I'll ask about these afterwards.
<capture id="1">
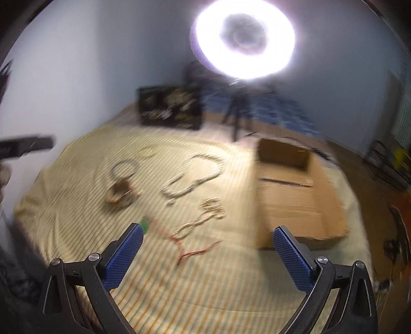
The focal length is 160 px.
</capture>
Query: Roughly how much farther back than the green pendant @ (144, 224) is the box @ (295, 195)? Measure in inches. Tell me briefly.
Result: About 2.5 inches further away.
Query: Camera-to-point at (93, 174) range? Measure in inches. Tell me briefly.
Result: Estimated at 12.7 inches.
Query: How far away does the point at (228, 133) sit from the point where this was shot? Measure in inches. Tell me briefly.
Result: 20.3 inches or so.
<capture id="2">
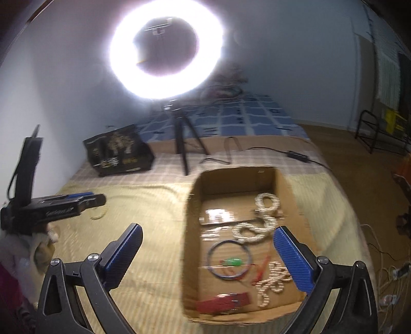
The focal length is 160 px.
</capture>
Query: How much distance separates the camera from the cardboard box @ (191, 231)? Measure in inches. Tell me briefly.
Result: Its depth is about 9.3 inches.
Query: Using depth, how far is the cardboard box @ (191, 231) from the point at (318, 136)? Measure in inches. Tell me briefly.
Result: It comes to 62.4 inches.
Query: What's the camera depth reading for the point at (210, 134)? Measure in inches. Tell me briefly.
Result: Approximately 25.4 inches.
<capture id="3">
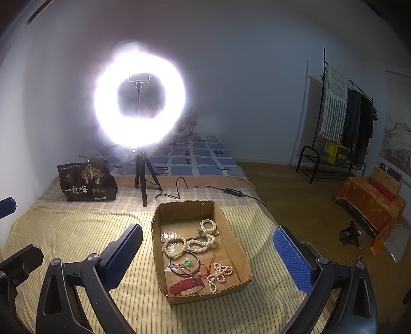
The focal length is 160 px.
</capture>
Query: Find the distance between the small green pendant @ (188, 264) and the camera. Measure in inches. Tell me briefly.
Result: 12.5 inches.
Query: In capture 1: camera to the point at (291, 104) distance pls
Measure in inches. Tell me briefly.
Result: That's 45.1 inches.
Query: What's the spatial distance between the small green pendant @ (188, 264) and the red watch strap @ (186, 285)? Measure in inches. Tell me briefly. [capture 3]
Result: That's roughly 3.8 inches.
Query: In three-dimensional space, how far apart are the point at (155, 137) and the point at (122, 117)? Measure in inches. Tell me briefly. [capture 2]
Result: Straight line: 15.4 inches.
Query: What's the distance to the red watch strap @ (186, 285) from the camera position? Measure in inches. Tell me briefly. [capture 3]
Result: 8.7 inches.
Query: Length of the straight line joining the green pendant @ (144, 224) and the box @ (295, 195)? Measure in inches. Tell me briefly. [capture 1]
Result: 12.4 inches
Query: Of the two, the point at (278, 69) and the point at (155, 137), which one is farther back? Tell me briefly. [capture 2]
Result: The point at (278, 69) is further away.
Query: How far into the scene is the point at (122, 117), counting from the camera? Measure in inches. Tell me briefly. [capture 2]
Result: Roughly 33.8 inches.
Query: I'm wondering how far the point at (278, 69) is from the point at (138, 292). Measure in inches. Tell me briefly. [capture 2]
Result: Straight line: 70.2 inches.
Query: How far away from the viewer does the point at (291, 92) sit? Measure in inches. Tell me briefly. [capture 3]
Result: I'd say 62.3 inches.
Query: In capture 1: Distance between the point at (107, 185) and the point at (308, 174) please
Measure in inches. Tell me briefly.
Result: Around 19.5 inches.
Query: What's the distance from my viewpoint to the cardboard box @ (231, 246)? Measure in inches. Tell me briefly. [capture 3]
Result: I'd estimate 13.5 inches.
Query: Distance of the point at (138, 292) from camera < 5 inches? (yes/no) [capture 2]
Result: No.
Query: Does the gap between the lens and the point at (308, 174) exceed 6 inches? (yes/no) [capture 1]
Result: Yes.
